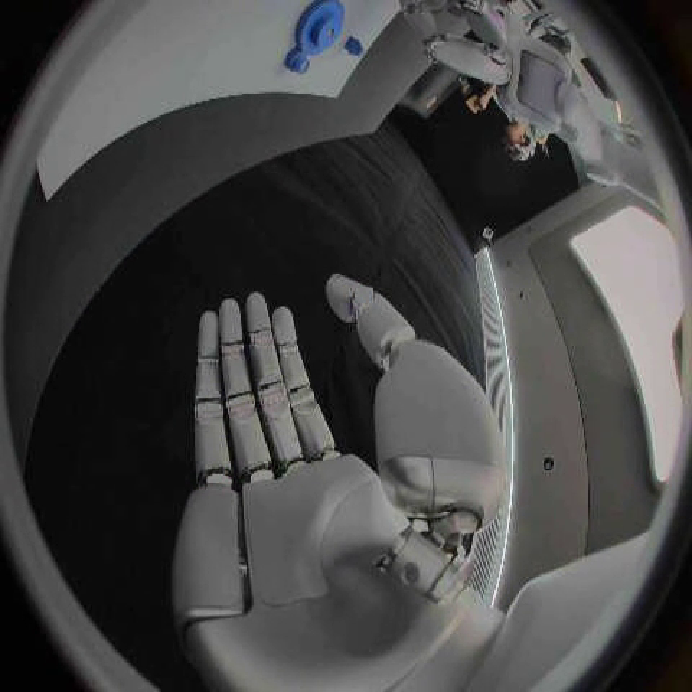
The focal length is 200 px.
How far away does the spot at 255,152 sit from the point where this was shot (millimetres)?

Approximately 217 mm

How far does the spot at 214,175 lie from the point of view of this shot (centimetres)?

Approximately 18.0 cm

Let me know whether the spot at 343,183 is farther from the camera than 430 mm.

Yes

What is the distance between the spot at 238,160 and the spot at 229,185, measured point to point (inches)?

Approximately 19.5 in

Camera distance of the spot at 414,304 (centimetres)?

Approximately 108.1 cm

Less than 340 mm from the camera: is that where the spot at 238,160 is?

Yes

